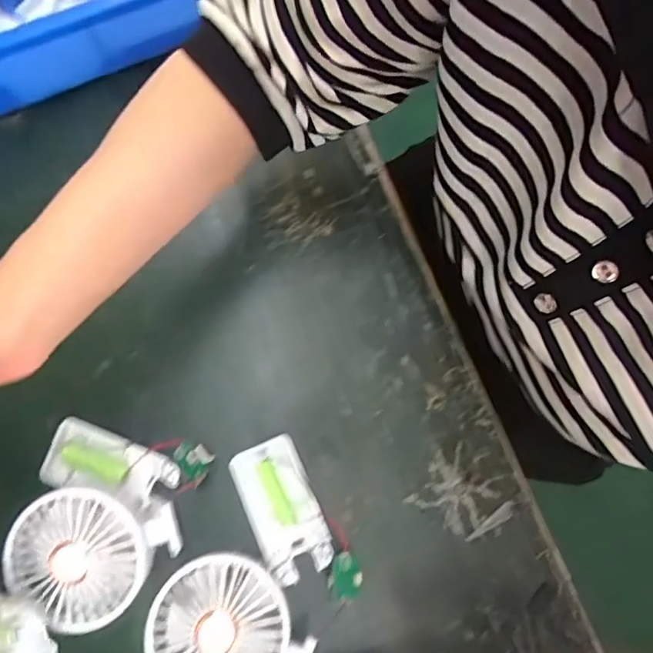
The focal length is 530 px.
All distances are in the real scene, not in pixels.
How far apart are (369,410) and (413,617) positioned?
0.147 meters

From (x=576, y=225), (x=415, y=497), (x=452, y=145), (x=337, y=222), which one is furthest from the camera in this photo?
(x=337, y=222)

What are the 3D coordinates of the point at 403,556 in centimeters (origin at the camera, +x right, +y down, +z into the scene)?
(5.6, 16.6, 37.9)

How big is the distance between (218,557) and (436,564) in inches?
6.14

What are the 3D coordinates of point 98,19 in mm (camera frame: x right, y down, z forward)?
(-175, -236, 404)

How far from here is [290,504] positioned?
0.370 m

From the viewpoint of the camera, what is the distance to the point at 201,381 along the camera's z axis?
0.404 m

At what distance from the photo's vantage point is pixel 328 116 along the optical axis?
12.52 inches

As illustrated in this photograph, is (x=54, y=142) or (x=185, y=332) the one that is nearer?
(x=185, y=332)

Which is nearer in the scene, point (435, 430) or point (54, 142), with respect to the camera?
point (435, 430)

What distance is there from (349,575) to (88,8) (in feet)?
1.492

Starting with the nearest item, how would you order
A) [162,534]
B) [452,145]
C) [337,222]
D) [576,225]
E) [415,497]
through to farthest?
[576,225]
[452,145]
[162,534]
[415,497]
[337,222]

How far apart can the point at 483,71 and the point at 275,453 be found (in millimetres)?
273

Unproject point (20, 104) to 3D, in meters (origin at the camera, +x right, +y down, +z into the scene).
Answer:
(-0.264, -0.192, 0.453)

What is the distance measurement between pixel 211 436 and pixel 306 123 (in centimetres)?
22.7

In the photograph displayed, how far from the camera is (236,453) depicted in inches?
15.08

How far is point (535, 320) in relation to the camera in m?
0.297

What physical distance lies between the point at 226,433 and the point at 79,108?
31.9 cm

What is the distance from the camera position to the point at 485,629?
0.368 m

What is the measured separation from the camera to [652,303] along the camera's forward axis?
24.6 centimetres

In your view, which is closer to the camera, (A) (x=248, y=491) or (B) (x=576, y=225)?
(B) (x=576, y=225)

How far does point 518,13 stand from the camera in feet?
0.702

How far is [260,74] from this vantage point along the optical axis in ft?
0.982
